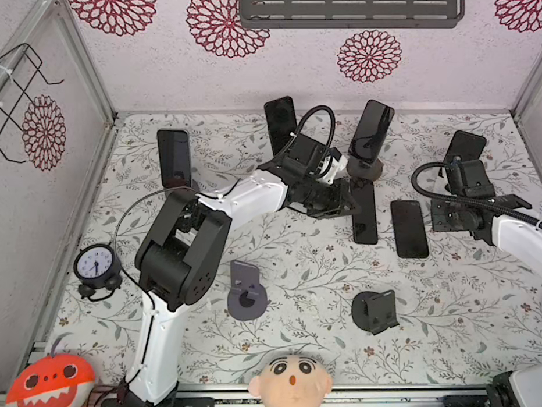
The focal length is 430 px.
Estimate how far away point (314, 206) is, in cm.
85.3
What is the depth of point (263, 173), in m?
0.728
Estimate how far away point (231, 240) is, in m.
0.984
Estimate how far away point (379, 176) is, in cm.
110.4
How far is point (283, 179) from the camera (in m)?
0.727
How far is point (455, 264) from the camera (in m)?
0.951
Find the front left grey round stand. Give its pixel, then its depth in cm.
(247, 298), 84.6 cm
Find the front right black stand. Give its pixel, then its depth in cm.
(370, 305), 80.3 cm
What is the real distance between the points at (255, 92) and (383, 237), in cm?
54.8
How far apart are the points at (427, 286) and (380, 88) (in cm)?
56.6
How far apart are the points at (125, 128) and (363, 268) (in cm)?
75.1
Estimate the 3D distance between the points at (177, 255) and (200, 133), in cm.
67.4
